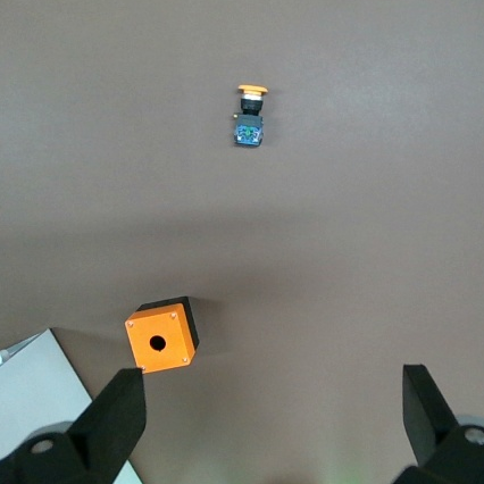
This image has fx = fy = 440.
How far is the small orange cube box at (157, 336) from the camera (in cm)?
58.2
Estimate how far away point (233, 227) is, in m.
0.624
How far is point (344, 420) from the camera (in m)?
0.673
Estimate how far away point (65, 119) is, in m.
0.597
